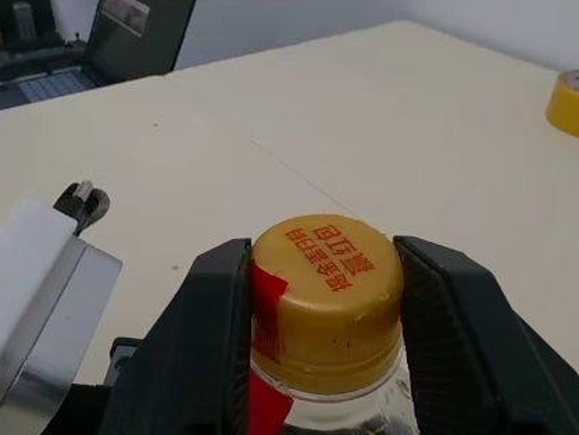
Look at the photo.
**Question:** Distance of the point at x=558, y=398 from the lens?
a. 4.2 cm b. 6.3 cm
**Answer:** b

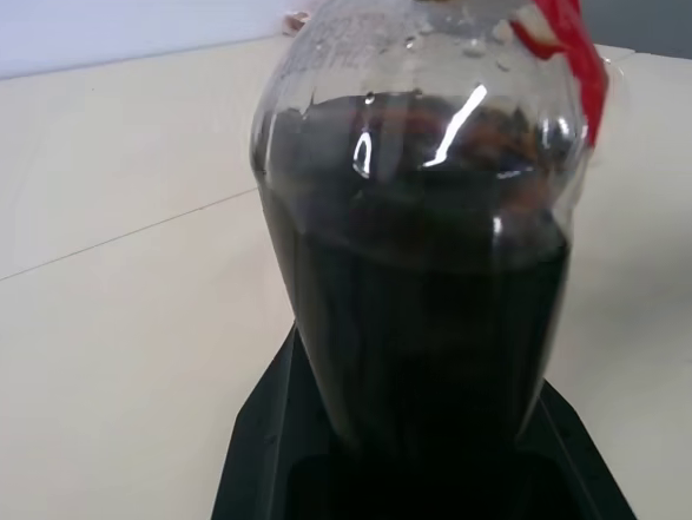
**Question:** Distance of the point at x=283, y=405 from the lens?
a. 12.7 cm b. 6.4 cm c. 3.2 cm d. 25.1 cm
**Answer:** b

